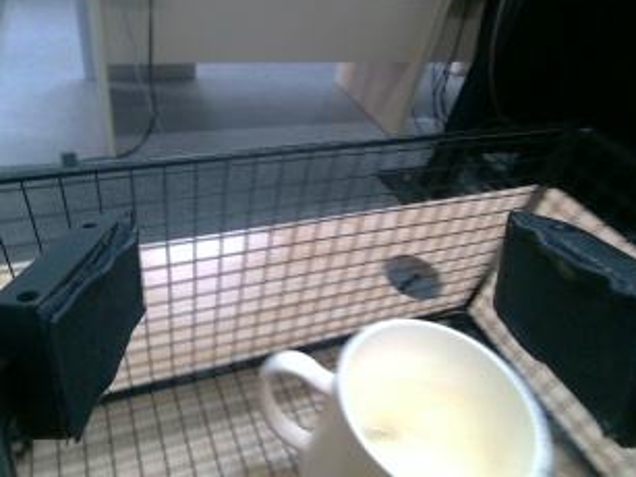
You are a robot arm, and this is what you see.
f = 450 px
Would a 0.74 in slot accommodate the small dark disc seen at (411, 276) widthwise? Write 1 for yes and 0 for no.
0
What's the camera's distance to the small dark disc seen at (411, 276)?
37.6 cm
